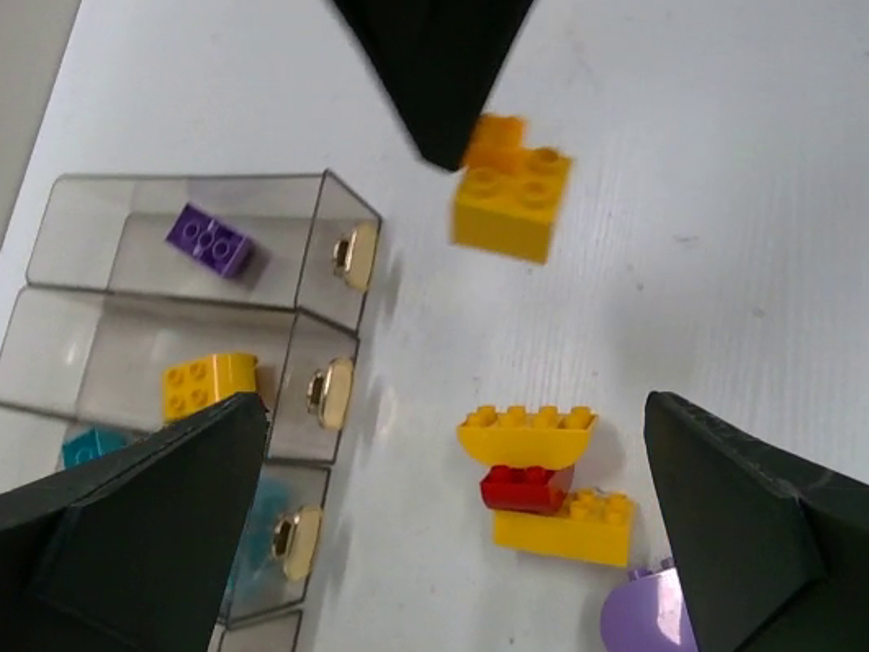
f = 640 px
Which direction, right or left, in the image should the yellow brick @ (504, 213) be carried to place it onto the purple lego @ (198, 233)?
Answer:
left
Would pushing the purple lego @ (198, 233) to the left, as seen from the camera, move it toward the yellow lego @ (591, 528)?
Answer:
no
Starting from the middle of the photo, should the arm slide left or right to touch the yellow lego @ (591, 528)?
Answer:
right
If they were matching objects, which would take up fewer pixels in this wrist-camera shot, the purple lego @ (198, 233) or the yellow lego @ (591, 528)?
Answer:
the purple lego
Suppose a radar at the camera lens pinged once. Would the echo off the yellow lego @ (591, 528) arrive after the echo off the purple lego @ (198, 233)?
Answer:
no
